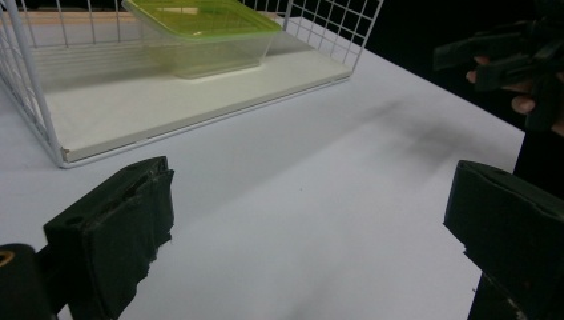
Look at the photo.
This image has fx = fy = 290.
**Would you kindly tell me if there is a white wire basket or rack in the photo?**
Yes, there is a white wire basket or rack towards the upper left.

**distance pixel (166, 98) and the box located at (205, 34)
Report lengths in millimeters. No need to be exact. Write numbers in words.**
seventy-one millimetres

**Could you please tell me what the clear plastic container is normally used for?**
It is normally used for storing food or other small items.

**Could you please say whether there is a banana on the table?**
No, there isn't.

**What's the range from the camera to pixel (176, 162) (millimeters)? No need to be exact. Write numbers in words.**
two hundred thirty-one millimetres

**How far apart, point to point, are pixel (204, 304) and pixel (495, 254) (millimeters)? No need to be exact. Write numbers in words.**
one hundred thirty-eight millimetres

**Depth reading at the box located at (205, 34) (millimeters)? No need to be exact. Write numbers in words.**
two hundred seventy-five millimetres

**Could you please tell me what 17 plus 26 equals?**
It equals 43.

